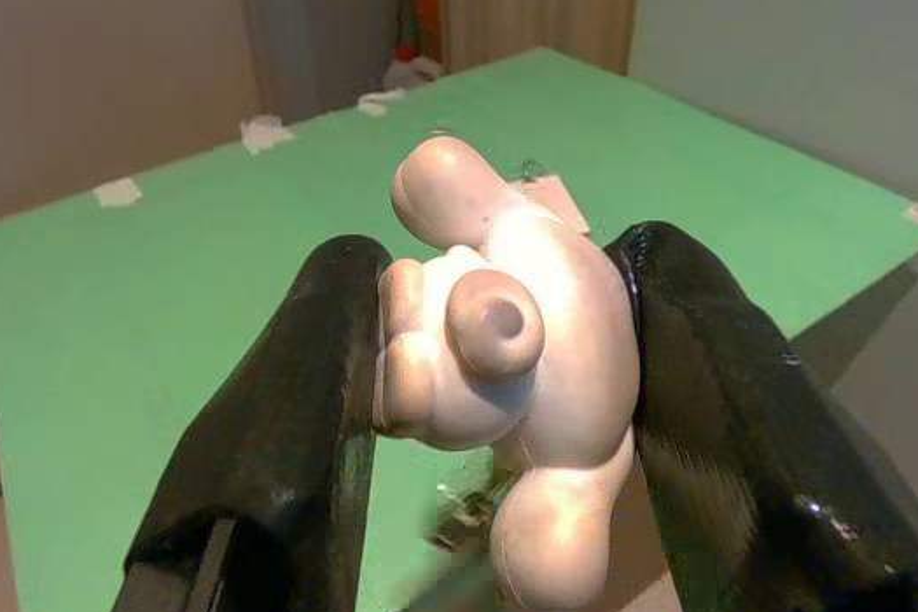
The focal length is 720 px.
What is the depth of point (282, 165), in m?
0.632
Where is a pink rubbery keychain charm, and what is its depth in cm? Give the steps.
Pixel: (509, 355)
Endpoints: (378, 369), (637, 383)
Size in the image = √((637 - 378)² + (383 - 369)²) = 259 px
Physical size ≈ 3.0 cm
Distance = focal length · physical size / size in the image = 720 · 3.0 / 259 = 8.3 cm
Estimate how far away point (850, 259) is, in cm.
49.7
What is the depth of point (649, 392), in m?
0.084
